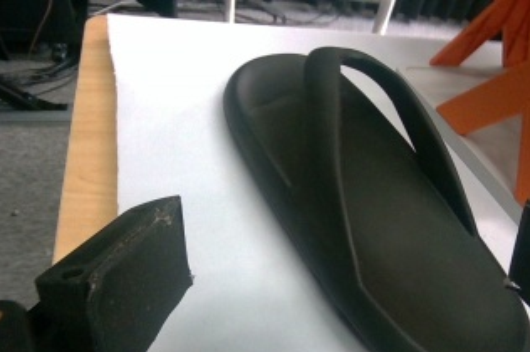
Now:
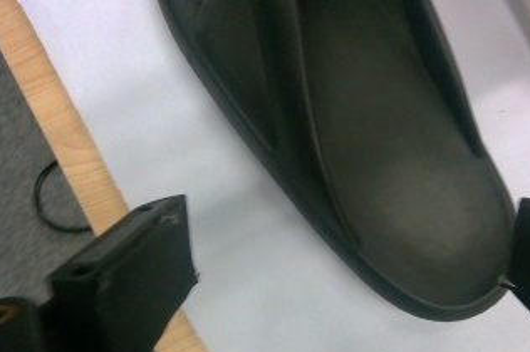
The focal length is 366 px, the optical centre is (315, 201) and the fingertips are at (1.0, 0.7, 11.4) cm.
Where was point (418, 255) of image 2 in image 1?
[431, 314]
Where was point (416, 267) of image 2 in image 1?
[429, 326]
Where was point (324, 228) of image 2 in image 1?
[334, 274]
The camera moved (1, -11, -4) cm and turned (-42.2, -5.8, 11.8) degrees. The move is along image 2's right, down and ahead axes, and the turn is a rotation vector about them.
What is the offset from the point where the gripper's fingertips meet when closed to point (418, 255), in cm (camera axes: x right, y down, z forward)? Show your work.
Match in image 1: (431, 314)
Lens distortion: small
Corrected for the turn = (431, 314) rotated by (42.2, 5.8, -11.8) degrees = (479, -5)
Shift in y = -5 - 255 = -260 px
Pixels from centre = -5 - 201 = -206 px
Depth = (focal length · move down - pixels from centre · move ahead) / shift = (366 · (-11) - (-206) · (-4)) / (-260) = (-4026 - 824) / (-260) = -4850 / (-260) = 18.7 cm
Right of the camera = (x - centre x) · depth / focal length = (418 - 315) · 18.7 / 366 = 5.3 cm
Down from the camera = (y - centre y) · depth / focal length = (255 - 201) · 18.7 / 366 = 2.8 cm
From the fingertips = (right, down, depth) - fingertips = (5.3, 2.8, 18.7) - (1.0, 0.7, 11.4) = (4.3, 2.1, 7.3) cm
Is that point where the fingertips would close? no
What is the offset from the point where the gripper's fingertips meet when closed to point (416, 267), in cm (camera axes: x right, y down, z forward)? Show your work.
Match in image 1: (429, 326)
Lens distortion: small
Corrected for the turn = (429, 326) rotated by (42.2, 5.8, -11.8) degrees = (475, 10)
Shift in y = 10 - 267 = -257 px
Pixels from centre = 10 - 201 = -191 px
Depth = (focal length · move down - pixels from centre · move ahead) / shift = (366 · (-11) - (-191) · (-4)) / (-257) = (-4026 - 764) / (-257) = -4790 / (-257) = 18.6 cm
Right of the camera = (x - centre x) · depth / focal length = (416 - 315) · 18.6 / 366 = 5.1 cm
Down from the camera = (y - centre y) · depth / focal length = (267 - 201) · 18.6 / 366 = 3.4 cm
From the fingertips = (right, down, depth) - fingertips = (5.1, 3.4, 18.6) - (1.0, 0.7, 11.4) = (4.1, 2.7, 7.2) cm
Is that point where the fingertips would close? no
